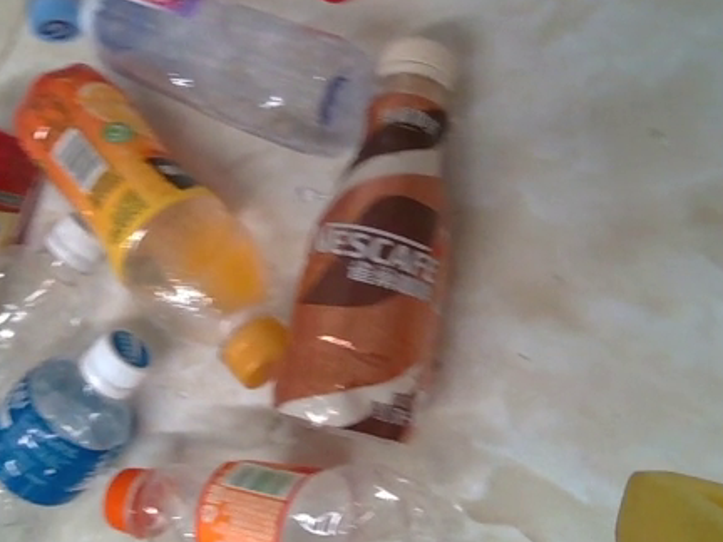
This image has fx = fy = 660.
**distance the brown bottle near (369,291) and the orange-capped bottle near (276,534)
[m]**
0.096m

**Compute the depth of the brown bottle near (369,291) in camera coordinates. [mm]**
241mm

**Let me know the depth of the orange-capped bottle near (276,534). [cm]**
24.2cm

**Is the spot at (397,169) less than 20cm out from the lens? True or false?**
false

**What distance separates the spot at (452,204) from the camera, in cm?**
29.2cm

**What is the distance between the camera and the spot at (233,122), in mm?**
313mm

